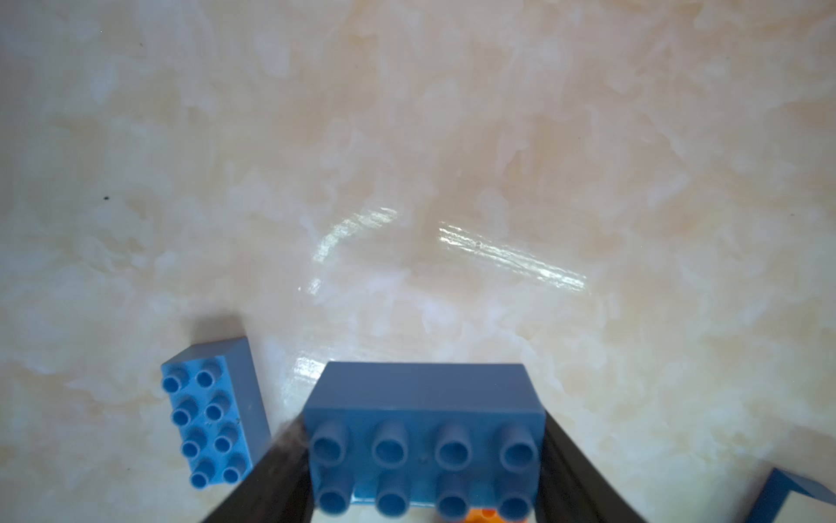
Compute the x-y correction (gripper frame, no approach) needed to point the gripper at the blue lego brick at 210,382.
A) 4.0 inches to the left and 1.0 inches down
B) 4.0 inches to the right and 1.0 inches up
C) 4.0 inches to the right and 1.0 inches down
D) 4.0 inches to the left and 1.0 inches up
A
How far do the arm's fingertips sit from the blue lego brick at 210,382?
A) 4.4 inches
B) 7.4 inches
A
